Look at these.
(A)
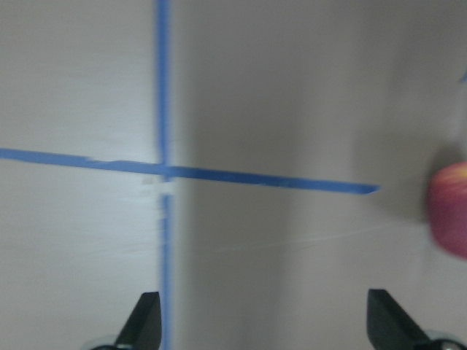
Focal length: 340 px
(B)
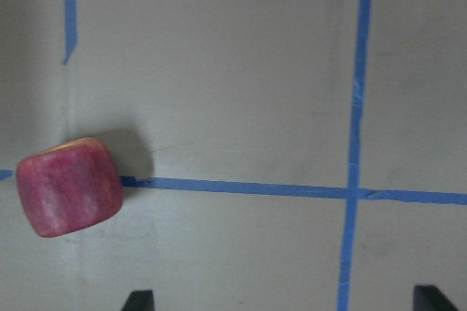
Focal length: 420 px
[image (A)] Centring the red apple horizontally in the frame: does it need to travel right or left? Left
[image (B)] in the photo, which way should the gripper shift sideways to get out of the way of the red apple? Right
